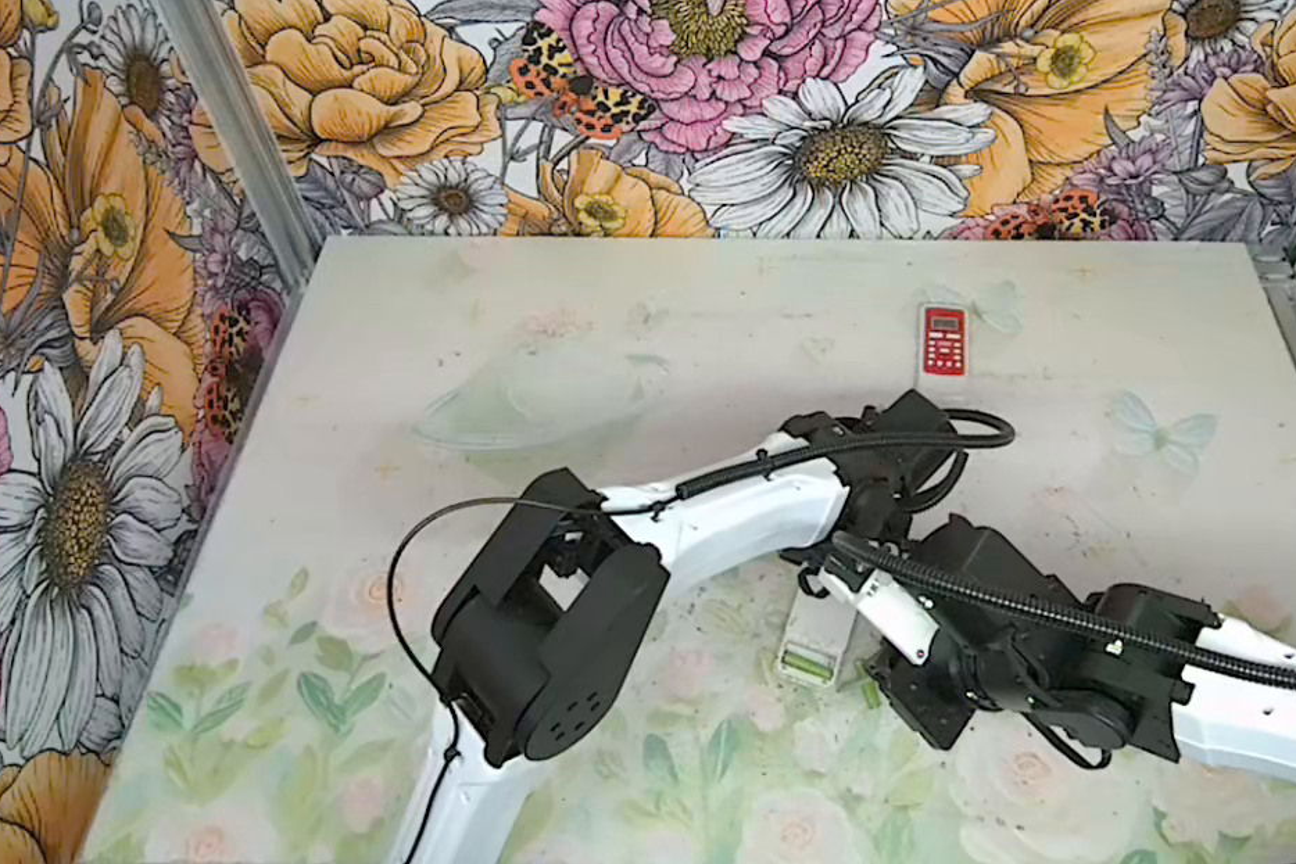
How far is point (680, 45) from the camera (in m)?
1.06
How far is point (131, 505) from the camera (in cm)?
94.2
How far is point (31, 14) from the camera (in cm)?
81.5
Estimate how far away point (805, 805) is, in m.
0.85
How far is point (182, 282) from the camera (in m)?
1.03
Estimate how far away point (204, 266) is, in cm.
106.9
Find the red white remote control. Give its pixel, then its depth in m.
(942, 326), 1.153 m
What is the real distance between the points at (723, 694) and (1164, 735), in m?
0.44
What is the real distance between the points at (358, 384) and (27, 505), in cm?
35.1
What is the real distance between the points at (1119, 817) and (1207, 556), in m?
0.28
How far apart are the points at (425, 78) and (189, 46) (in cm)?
21.7
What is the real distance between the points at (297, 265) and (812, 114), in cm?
63.6
